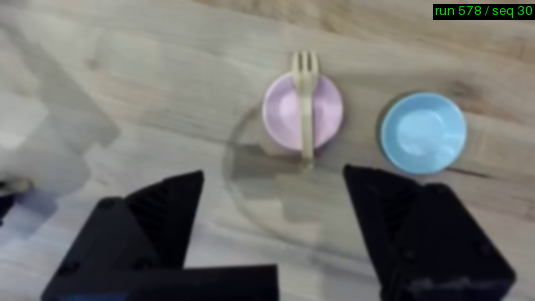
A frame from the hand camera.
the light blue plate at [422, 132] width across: 0.083 m.
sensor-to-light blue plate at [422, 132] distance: 0.299 m.
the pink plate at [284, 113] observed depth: 0.310 m.
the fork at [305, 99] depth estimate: 0.304 m.
